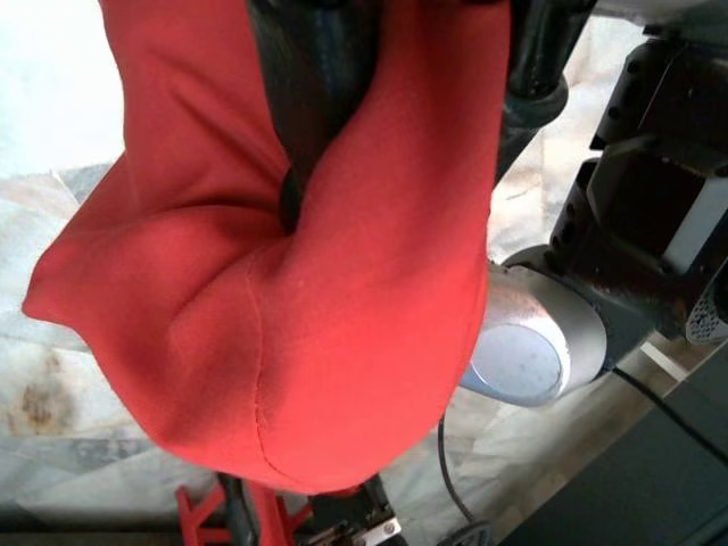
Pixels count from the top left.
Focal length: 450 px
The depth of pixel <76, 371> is 91.4 cm.
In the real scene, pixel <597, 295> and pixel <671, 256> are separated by 6.3 cm, point to point.
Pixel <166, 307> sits 9.3 cm from the camera.
